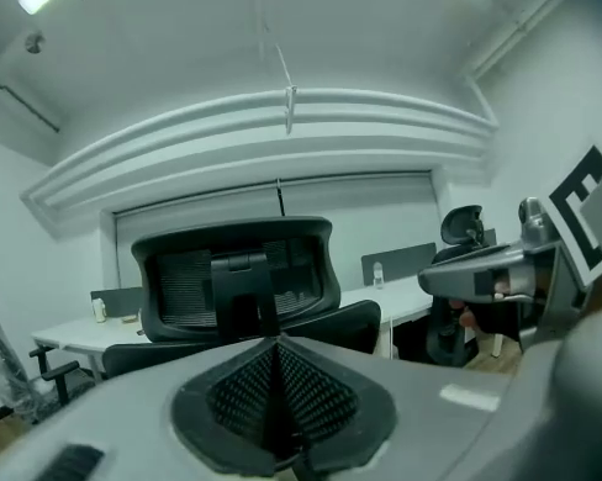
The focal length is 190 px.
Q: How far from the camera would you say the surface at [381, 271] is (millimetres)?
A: 1277 millimetres
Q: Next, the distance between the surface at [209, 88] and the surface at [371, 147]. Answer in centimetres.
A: 161 centimetres
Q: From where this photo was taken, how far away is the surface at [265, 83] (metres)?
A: 1.46 metres
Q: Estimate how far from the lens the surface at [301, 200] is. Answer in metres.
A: 1.63 metres
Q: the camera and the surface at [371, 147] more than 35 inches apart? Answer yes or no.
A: yes
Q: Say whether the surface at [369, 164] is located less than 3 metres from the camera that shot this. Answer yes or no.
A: yes
